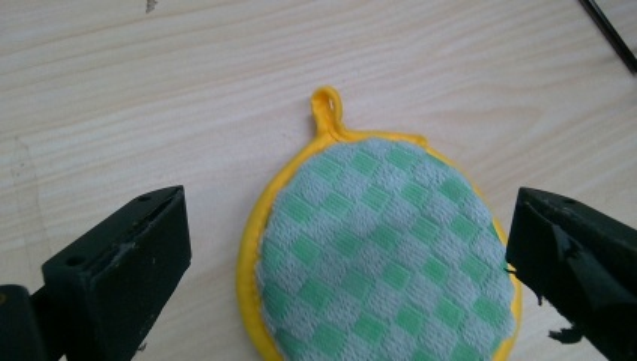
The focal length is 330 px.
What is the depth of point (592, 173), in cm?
18.2
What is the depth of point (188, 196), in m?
0.162
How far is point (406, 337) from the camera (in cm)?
12.3
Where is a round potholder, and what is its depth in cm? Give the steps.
Position in the image: (383, 254)
Edges: (247, 224), (498, 224)
Size in pixels = 498 - 247 = 251 px
Real size ≈ 10.8 cm
Depth = focal length · real size / size in pixels = 330 · 10.8 / 251 = 14.2 cm
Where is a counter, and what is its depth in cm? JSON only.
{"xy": [150, 97], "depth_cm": 17.6}
